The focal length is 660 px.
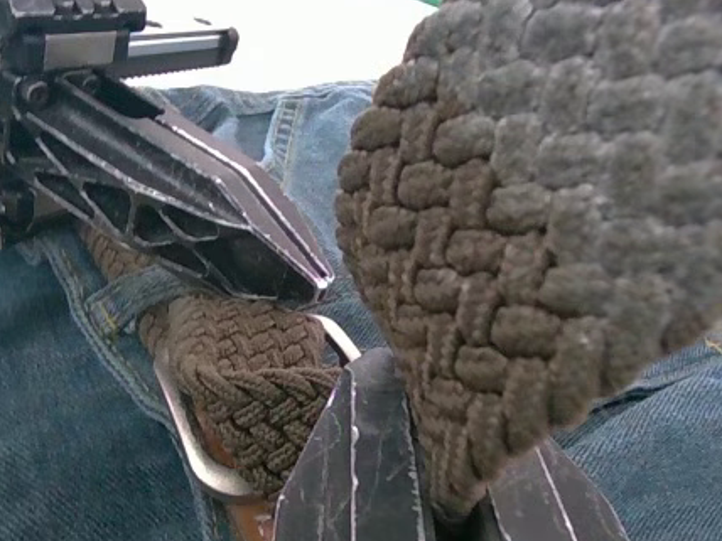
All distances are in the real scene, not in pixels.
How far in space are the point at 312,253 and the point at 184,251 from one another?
0.087 feet

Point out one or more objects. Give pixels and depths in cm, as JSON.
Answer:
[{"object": "braided belt", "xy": [591, 186], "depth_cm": 5.7}]

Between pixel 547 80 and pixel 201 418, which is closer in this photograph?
pixel 547 80

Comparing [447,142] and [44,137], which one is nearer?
[447,142]

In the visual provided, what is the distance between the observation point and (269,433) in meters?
0.123

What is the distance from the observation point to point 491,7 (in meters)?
0.063

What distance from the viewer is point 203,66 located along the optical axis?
17.6 centimetres

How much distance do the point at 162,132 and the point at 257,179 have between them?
0.070ft

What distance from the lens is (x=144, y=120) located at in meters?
0.135

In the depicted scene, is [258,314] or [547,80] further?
[258,314]

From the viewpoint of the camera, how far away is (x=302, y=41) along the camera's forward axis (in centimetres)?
39.6

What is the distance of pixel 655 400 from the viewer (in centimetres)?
16.2

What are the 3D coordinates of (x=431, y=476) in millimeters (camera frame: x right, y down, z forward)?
(7, 21, 66)

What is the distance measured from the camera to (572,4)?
0.195ft

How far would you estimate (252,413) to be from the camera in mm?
129

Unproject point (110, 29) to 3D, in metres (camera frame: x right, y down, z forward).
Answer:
(-0.054, -0.051, 0.144)

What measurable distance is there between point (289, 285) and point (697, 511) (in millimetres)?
102

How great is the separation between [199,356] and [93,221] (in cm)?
3.6
